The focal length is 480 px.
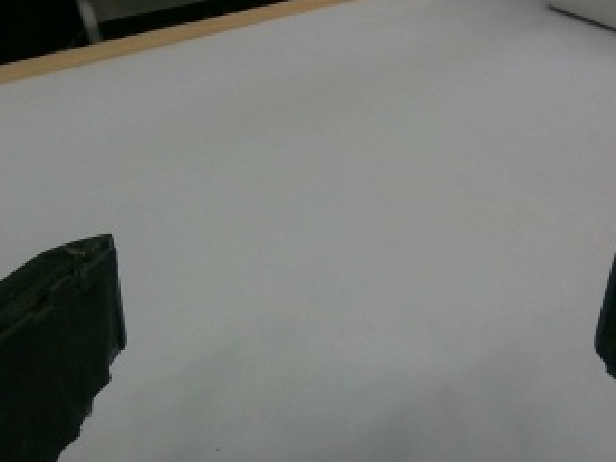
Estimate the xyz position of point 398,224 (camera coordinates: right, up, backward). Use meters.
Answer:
(0.042, 0.003, -0.224)

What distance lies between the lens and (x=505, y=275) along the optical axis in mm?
199

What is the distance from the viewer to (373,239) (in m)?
0.217

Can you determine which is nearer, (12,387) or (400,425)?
(12,387)

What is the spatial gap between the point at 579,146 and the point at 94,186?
264 mm

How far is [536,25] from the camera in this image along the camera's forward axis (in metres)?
0.406

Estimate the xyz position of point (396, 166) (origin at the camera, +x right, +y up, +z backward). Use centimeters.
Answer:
(4.7, 3.5, -25.8)

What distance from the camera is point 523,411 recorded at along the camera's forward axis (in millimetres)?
154

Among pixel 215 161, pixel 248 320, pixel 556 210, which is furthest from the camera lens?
pixel 215 161

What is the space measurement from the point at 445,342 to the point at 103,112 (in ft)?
0.827

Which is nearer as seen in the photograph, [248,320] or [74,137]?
[248,320]

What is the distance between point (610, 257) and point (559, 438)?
0.094 m

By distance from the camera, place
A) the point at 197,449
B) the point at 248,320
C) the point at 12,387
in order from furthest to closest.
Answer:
1. the point at 248,320
2. the point at 197,449
3. the point at 12,387

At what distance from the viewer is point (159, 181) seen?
0.826 ft

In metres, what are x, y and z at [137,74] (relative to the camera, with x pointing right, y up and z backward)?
(-0.123, 0.112, -0.349)

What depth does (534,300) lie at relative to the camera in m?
0.189

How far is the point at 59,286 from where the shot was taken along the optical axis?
0.235 ft

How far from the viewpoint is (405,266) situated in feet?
0.668

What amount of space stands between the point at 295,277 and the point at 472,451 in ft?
0.299

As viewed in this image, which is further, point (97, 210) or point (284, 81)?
point (284, 81)

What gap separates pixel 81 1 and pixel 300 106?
1446mm

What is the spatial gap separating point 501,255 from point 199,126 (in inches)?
7.33

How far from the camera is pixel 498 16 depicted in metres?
0.422
